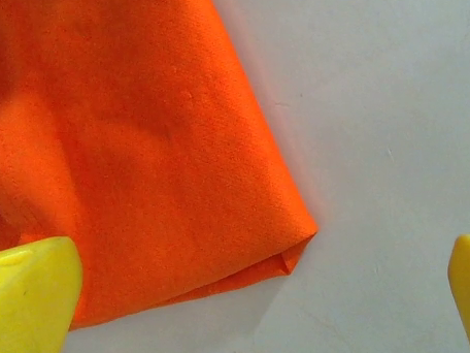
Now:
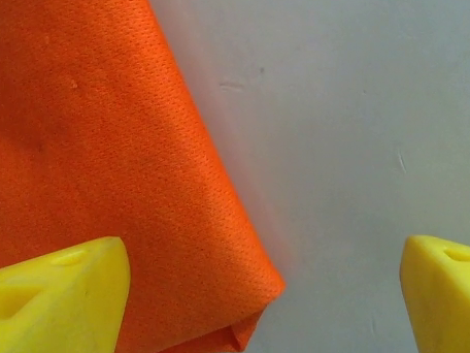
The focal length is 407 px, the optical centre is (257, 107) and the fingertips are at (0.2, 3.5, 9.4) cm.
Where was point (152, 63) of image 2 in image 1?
[235, 83]
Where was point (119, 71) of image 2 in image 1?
[215, 88]
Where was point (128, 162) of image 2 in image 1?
[220, 142]
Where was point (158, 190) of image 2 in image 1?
[237, 159]
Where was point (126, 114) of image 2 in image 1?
[219, 113]
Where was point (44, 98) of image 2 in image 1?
[171, 105]
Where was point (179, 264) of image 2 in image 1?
[250, 207]
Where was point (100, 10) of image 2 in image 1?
[205, 52]
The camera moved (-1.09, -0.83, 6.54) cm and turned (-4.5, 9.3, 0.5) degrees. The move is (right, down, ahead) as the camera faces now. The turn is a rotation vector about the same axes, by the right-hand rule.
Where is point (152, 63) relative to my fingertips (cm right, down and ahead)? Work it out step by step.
In image 1: (235, 83)
Lens distortion: too large to triangulate
Depth ≈ 11.0 cm
Right of the camera = (x - centre x) × depth / focal length = (152 - 257) × 11.0 / 407 = -2.8 cm
Down from the camera = (y - centre y) × depth / focal length = (63 - 107) × 11.0 / 407 = -1.2 cm
Offset = (right, down, depth) - fingertips = (-2.8, -1.2, 11.0) - (0.2, 3.5, 9.4) = (-3.0, -4.7, 1.6) cm
Would the fingertips close on that exact spot? no
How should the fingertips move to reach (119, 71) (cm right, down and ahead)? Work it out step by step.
In image 1: (215, 88)
Lens distortion: small
With the camera's turn undone = (215, 88) rotated by (4.5, -9.3, -0.5) degrees = (146, 55)
Parallax in x = 146 - 119 = 27 px
Pixels from centre = 146 - 257 = -111 px
Depth = (focal length × move right - pixels from centre × move ahead) / parallax = (407 × (-1.09) - (-111) × 6.54) / 27 = (-443.63 - (-725.94)) / 27 = 282.31 / 27 = 10.5 cm
Right of the camera = (x - centre x) × depth / focal length = (119 - 257) × 10.5 / 407 = -3.6 cm
Down from the camera = (y - centre y) × depth / focal length = (71 - 107) × 10.5 / 407 = -0.9 cm
Offset = (right, down, depth) - fingertips = (-3.6, -0.9, 10.5) - (0.2, 3.5, 9.4) = (-3.8, -4.4, 1.1) cm
Would the fingertips close on that exact spot? no
